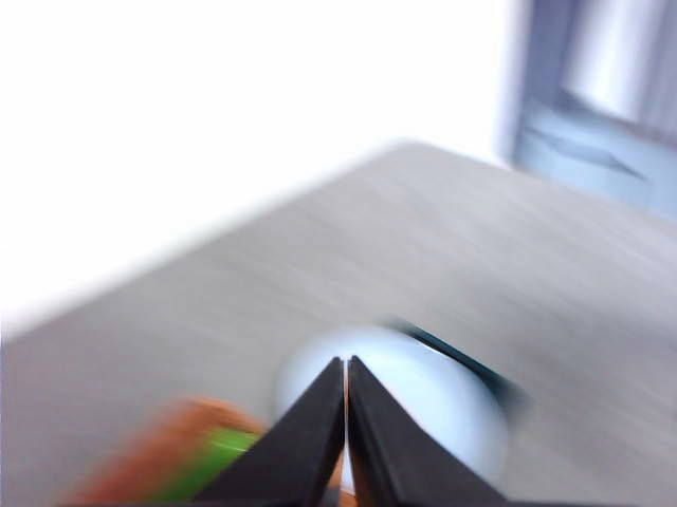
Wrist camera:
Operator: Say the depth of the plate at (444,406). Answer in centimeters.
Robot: 53.9
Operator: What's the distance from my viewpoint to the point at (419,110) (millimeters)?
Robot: 1188
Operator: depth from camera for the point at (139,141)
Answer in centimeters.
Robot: 67.7
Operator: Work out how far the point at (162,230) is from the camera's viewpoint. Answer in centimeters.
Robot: 76.5
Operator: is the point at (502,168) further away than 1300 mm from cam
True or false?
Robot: False.
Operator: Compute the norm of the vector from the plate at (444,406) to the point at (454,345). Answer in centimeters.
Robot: 9.9
